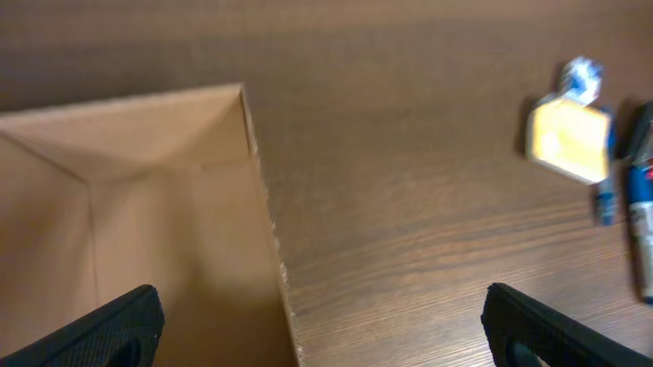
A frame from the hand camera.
Question: At what distance from the camera does the surface at (178, 350) appear?
Answer: about 23.7 centimetres

Question: Need depth of the surface at (300, 212) from the camera.
Answer: about 28.5 centimetres

Question: Quick one: depth of the surface at (413, 204)?
Answer: about 30.4 centimetres

Question: How far away does the surface at (85, 342) sit from the point where this was shot?
Answer: about 6.5 centimetres

Question: Is the surface at (439, 162) in excess of 70 centimetres from the lens?
Answer: no

